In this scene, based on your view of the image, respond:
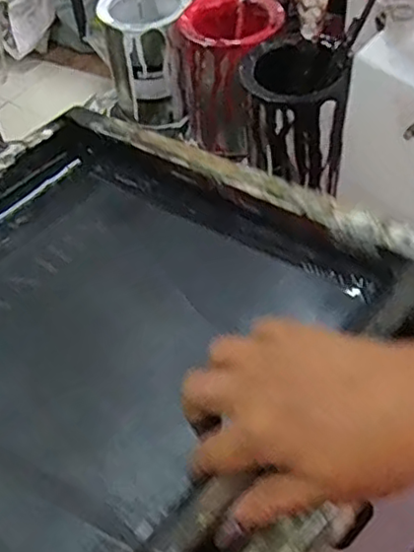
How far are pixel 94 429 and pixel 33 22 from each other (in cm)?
237.0

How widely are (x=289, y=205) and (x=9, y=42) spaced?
227.7 cm

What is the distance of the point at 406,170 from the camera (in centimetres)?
55.2

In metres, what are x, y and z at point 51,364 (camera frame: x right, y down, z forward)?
(-0.132, 0.075, 0.532)

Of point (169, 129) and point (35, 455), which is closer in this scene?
point (35, 455)

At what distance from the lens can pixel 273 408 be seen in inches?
12.03

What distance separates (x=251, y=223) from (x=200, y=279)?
0.080 m

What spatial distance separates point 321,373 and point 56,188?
1.747 feet

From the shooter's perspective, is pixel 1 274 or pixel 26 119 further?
pixel 26 119

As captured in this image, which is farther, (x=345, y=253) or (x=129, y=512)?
(x=345, y=253)

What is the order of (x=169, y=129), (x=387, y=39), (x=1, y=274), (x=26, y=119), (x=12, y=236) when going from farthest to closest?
(x=26, y=119) → (x=169, y=129) → (x=12, y=236) → (x=1, y=274) → (x=387, y=39)

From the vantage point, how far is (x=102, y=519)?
0.414m

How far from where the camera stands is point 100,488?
43.2cm

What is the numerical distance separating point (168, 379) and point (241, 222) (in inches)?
7.19

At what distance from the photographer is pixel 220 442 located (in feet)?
1.043

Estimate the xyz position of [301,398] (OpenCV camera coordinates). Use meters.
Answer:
(0.045, 0.059, 0.304)

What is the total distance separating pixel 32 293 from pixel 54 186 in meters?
0.206

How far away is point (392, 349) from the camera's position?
0.312m

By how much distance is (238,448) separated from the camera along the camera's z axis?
31.2 cm

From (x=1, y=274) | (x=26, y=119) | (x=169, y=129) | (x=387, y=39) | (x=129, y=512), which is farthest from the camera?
(x=26, y=119)

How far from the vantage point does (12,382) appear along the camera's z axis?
0.523 meters

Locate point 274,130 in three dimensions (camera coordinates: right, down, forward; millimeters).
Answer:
(64, -138, 601)

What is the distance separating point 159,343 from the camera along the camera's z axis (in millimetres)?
520
